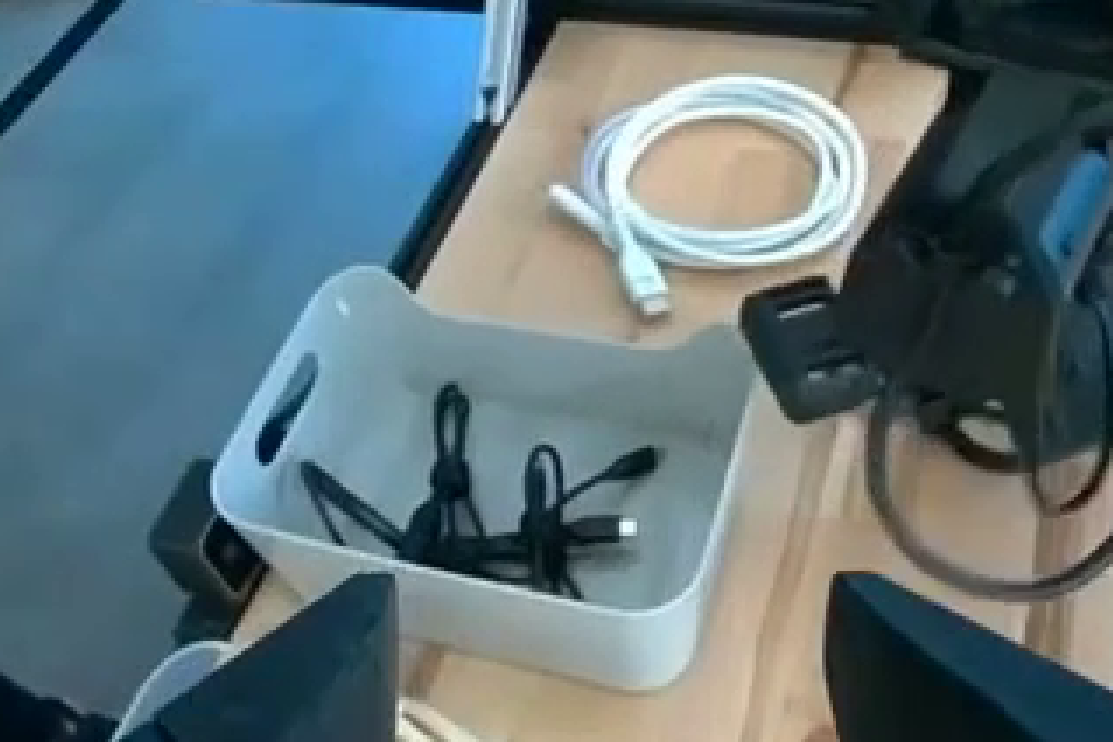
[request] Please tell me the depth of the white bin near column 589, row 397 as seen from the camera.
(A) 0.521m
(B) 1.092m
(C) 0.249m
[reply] A
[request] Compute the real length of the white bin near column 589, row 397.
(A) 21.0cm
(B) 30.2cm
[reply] A
